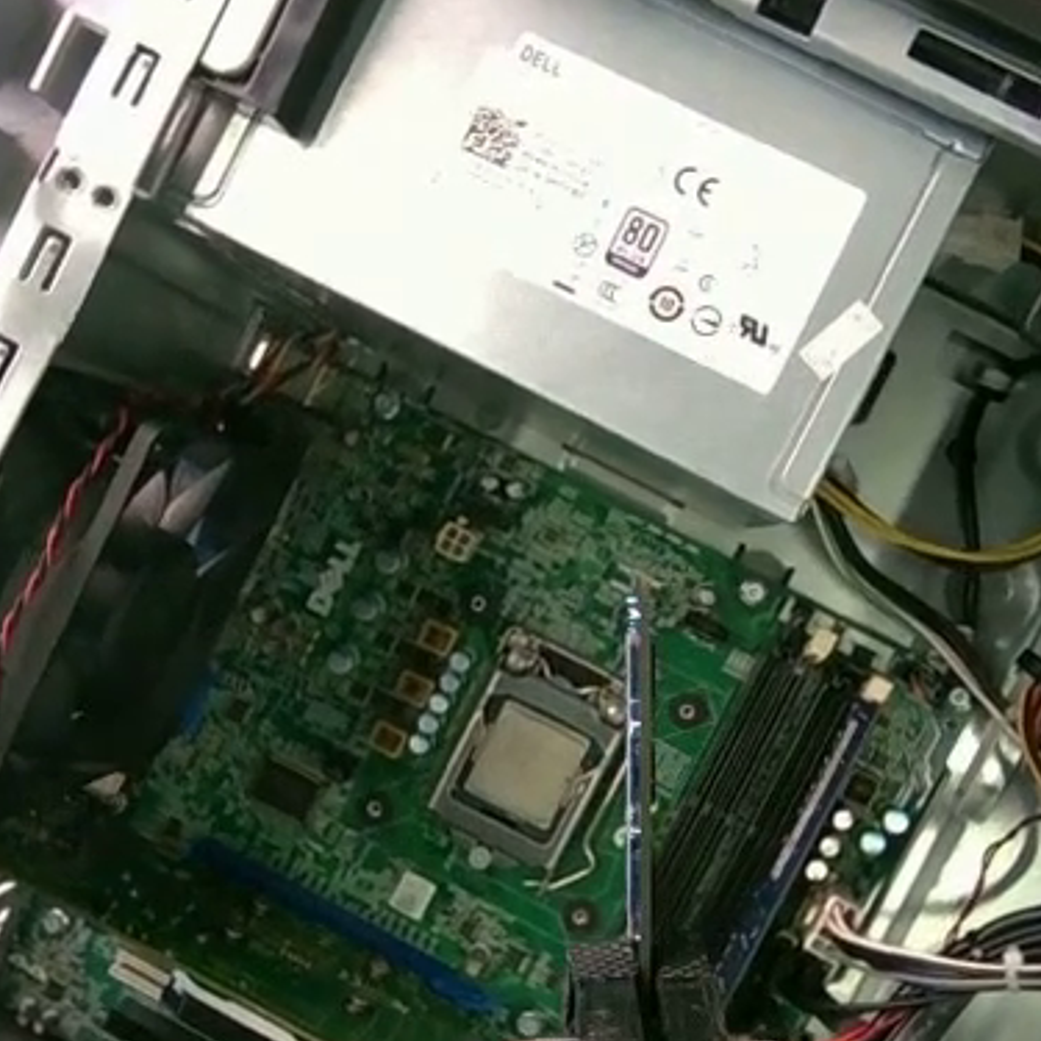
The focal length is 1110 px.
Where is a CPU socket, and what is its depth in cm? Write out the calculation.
Position in the image: (534, 759)
Endpoints: (494, 847), (582, 661)
Size in pixels = √((582 - 494)² + (847 - 661)²) = 206 px
Actual size ≈ 6.5 cm
Distance from the camera = focal length · actual size / size in pixels = 1110 · 6.5 / 206 = 35.0 cm
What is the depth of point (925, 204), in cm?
20.6
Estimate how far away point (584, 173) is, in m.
0.210
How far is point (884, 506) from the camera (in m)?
0.354
